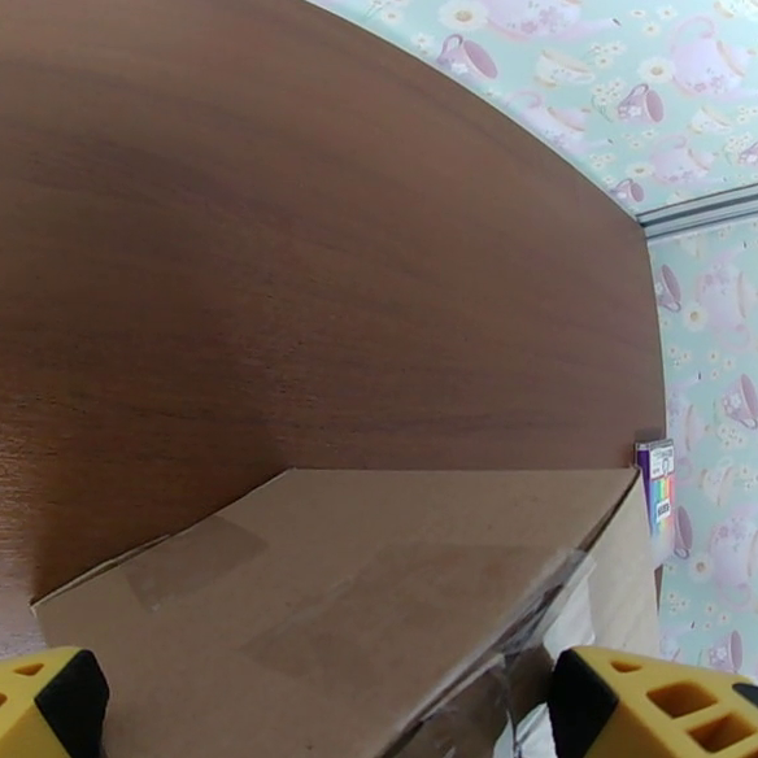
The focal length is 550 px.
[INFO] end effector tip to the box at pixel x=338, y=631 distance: 0.8 inches
